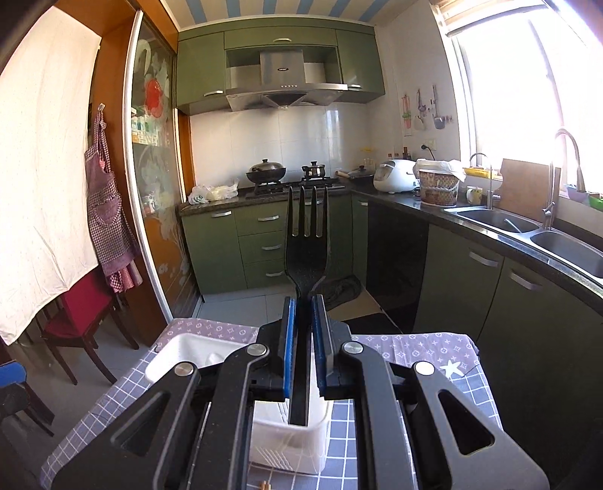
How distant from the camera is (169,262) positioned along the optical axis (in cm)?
129.7

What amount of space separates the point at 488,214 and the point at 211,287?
1921 mm

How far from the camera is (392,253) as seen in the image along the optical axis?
121.6cm

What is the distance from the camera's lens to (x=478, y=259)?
0.577 m

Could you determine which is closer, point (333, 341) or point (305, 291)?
point (333, 341)

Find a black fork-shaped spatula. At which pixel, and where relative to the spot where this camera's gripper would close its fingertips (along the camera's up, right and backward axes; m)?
(307, 241), offset (0.040, 0.003, 0.005)

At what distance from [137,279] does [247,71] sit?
6.388ft

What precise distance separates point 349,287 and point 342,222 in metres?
0.525

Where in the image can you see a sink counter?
(528, 226)

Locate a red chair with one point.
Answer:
(79, 320)

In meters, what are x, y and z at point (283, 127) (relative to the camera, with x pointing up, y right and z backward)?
(1.113, -0.149, -1.930)

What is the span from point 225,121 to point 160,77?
80.2 cm

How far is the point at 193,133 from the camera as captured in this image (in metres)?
1.794

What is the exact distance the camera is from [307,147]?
2024 mm

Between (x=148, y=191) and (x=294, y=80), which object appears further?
(x=294, y=80)

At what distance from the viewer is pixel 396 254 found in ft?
3.839

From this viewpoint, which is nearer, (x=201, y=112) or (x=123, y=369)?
(x=123, y=369)

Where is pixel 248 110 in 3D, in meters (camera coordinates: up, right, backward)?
(1.266, -0.462, -1.820)

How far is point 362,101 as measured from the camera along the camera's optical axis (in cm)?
186.9

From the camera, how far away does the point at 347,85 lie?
144.2 cm
